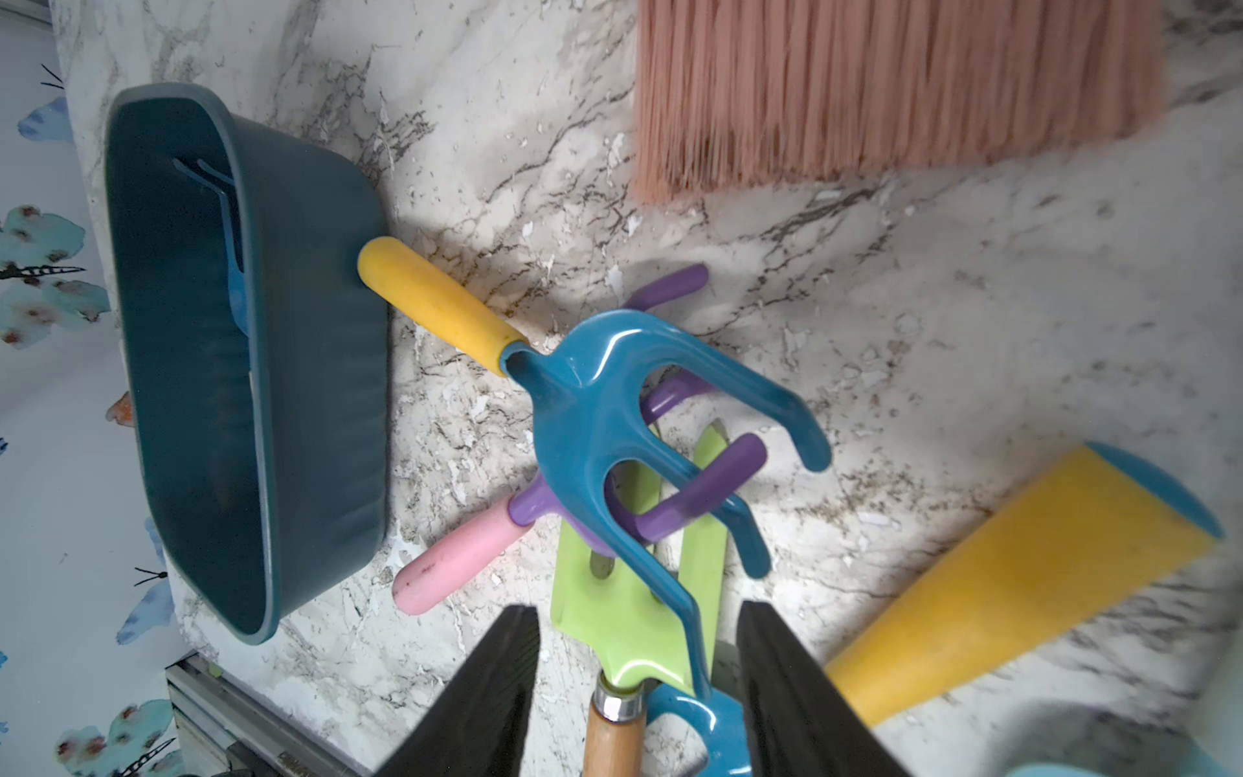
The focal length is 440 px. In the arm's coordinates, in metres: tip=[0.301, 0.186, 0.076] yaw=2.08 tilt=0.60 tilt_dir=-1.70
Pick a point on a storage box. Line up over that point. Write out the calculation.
Storage box: pixel (324, 377)
Going straight down, the gripper lands at: (716, 523)
Error right in the picture ≈ -0.176 m
Error up in the picture ≈ 0.041 m
Picture right, in the arm's axes = (cos(yaw), sin(yaw)) = (cos(2.08), sin(2.08)) = (-0.487, 0.873)
Picture up, in the arm's axes = (-sin(yaw), cos(yaw)) = (-0.873, -0.487)
Move = error right × picture right + error up × picture up = -0.176 × (-0.487, 0.873) + 0.041 × (-0.873, -0.487) = (0.050, -0.174) m
Goal = tip + move = (0.301, 0.186) + (0.050, -0.174) = (0.351, 0.012) m
Length of the move = √(0.050² + (-0.174)²) = 0.181 m
Lined up before moving (within 0.02 m)? 0.181 ≥ 0.02, so no
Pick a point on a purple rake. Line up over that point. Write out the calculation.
Purple rake: pixel (699, 489)
Going straight down, the gripper lands at: (716, 523)
Error right in the picture ≈ 0.006 m, after correcting for the viewing angle (in raw pixels, the point is left of the landing spot)
Error up in the picture ≈ 0.024 m
Picture right, in the arm's axes = (cos(yaw), sin(yaw)) = (cos(2.08), sin(2.08)) = (-0.487, 0.873)
Picture up, in the arm's axes = (-sin(yaw), cos(yaw)) = (-0.873, -0.487)
Move = error right × picture right + error up × picture up = 0.006 × (-0.487, 0.873) + 0.024 × (-0.873, -0.487) = (-0.024, -0.006) m
Goal = tip + move = (0.301, 0.186) + (-0.024, -0.006) = (0.277, 0.180) m
Length of the move = √((-0.024)² + (-0.006)²) = 0.025 m
Lined up before moving (within 0.02 m)? 0.025 ≥ 0.02, so no
